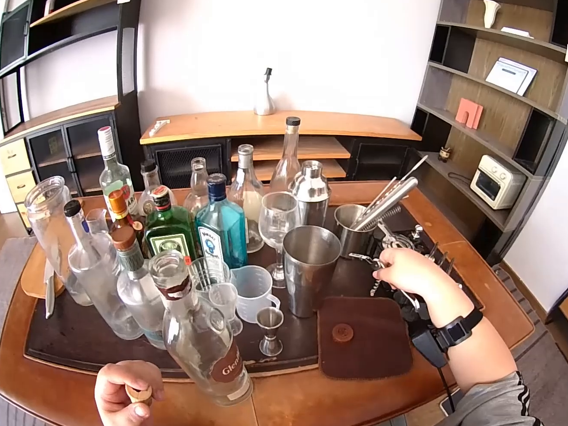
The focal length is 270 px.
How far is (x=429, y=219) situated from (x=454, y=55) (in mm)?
1662

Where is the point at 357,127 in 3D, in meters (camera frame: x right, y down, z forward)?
(0.461, -0.559, 1.604)

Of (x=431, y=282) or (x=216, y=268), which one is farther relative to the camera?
(x=216, y=268)

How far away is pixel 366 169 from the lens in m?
1.73

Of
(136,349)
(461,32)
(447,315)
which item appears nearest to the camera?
(447,315)

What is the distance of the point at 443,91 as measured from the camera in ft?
5.96

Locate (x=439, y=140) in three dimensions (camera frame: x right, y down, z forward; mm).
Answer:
(1303, -629, 1914)

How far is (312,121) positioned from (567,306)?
2.17 m

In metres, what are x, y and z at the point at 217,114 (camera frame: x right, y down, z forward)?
(-0.453, -0.631, 1.608)

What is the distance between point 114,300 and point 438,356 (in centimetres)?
53.5

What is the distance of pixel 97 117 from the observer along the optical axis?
126.7 centimetres

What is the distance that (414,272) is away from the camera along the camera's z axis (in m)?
0.36

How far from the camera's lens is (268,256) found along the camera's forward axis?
603 mm

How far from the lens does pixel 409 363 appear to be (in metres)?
0.39

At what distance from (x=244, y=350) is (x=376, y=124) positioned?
5.225 ft

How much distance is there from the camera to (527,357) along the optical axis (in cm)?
99.8

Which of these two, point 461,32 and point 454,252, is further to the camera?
point 461,32

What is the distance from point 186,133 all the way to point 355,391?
4.659ft

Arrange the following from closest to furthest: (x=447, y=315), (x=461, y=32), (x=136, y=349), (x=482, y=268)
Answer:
(x=447, y=315)
(x=136, y=349)
(x=482, y=268)
(x=461, y=32)

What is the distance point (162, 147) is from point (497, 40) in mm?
2295

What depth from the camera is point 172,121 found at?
148.3 cm

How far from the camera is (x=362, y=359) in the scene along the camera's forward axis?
397 mm
